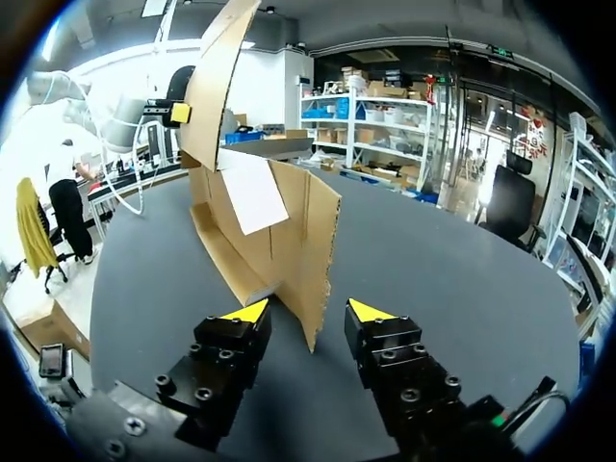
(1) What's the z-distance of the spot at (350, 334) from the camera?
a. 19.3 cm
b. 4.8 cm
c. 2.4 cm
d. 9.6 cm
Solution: d.
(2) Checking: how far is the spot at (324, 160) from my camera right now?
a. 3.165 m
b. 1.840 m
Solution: a.
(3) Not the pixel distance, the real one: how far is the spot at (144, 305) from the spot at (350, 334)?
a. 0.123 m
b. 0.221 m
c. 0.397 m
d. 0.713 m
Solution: b.
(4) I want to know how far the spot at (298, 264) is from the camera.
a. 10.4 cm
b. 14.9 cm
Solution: b.
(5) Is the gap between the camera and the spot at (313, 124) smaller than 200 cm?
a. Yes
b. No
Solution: b.
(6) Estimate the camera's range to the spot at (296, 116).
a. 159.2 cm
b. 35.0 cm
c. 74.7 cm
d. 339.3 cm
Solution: d.
